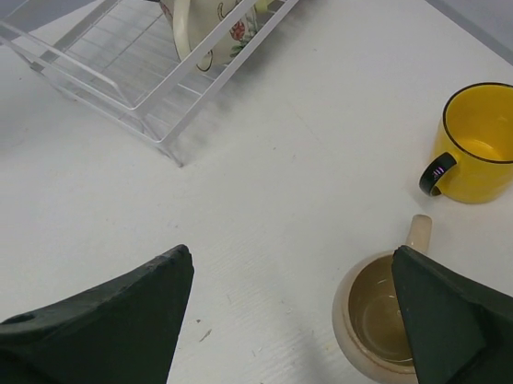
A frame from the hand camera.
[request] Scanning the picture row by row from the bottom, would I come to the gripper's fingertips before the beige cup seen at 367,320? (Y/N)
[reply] N.
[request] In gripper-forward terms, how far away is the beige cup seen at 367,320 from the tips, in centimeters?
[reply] 4.9 centimeters.
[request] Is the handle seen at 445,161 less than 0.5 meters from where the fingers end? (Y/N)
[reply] Y.
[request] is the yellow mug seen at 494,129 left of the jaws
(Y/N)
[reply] N.
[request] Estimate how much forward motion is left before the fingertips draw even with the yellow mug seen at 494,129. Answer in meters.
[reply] 0.214 meters.
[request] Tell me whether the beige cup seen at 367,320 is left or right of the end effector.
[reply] Right.
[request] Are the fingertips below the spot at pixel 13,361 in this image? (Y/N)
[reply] N.
